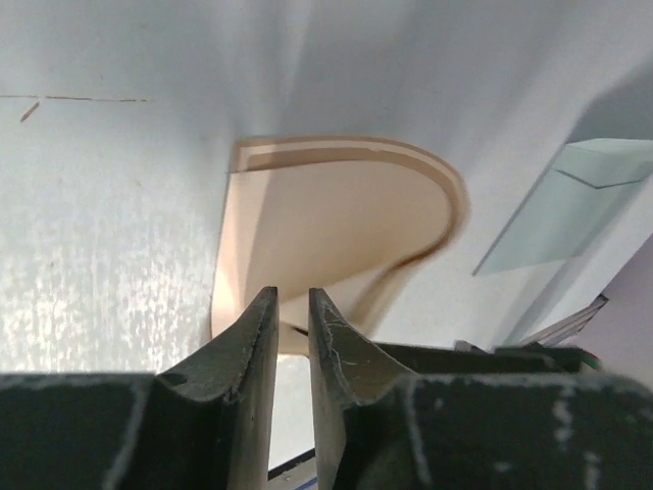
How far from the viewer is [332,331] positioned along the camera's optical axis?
4.12 inches

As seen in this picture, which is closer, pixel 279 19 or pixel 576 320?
pixel 279 19

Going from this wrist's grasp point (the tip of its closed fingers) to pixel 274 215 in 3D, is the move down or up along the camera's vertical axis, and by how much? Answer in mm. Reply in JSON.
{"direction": "up", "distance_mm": 31}

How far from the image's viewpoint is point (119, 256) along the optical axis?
145mm

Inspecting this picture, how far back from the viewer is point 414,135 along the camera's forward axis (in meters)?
0.197

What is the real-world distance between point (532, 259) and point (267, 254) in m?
0.305

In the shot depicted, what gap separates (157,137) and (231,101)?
0.025 metres

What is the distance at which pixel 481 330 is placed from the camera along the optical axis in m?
0.459

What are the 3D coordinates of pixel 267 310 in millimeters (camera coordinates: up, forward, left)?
(-18, 121, 17)

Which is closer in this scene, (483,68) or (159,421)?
(159,421)

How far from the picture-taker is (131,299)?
16.0 centimetres

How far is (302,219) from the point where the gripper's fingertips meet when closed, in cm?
4.8

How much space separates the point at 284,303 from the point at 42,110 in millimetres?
138

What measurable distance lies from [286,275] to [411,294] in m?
0.126

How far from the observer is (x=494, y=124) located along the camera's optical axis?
0.755 ft

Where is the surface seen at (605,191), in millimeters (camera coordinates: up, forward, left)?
(47, 404, -246)

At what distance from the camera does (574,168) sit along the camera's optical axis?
32.8 centimetres

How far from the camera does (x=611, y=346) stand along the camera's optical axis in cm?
78.0

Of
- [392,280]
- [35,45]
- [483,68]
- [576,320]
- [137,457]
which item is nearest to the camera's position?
[137,457]

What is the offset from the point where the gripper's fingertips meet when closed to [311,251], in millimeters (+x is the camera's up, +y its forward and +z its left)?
(16, 55, -5)

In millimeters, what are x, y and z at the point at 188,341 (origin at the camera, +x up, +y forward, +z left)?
(-44, 195, 63)

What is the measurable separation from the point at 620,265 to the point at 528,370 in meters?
0.615

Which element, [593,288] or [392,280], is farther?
[593,288]

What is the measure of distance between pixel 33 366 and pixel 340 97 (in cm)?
14.8

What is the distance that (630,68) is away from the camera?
28.0 centimetres

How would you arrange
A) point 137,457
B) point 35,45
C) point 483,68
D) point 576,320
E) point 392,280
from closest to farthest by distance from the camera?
point 137,457 → point 35,45 → point 483,68 → point 392,280 → point 576,320

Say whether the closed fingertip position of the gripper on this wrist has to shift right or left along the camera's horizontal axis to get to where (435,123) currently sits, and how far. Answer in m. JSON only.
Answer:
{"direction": "right", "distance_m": 0.060}
